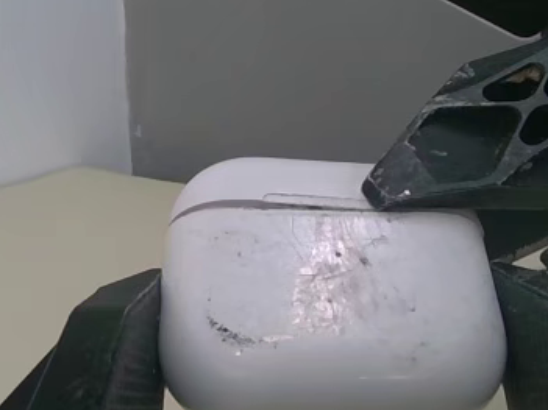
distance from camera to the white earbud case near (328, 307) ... 3.3 inches
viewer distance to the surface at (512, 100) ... 3.9 inches
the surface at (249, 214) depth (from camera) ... 3.6 inches
